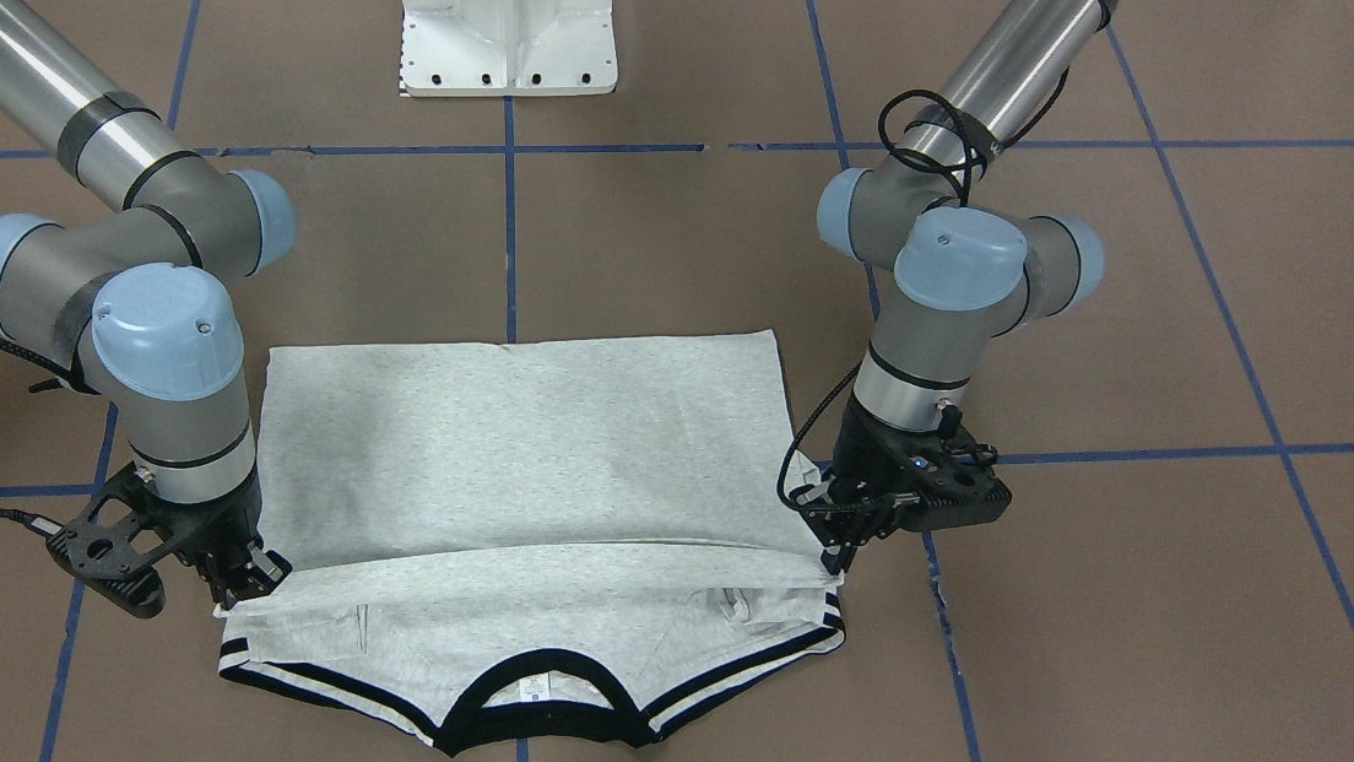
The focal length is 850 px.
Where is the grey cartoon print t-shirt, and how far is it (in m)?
(451, 525), 0.804 m
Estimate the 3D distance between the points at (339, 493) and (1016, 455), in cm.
68.8
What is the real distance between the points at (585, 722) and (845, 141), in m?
0.721
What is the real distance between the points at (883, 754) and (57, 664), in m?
0.730
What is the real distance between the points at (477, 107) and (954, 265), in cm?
64.1
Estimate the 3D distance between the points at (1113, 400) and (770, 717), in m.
0.505
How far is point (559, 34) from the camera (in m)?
1.059
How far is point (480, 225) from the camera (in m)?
0.959
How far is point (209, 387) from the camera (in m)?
0.507
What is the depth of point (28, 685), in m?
0.735
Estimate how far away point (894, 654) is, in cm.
77.8
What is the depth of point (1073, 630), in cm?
79.6
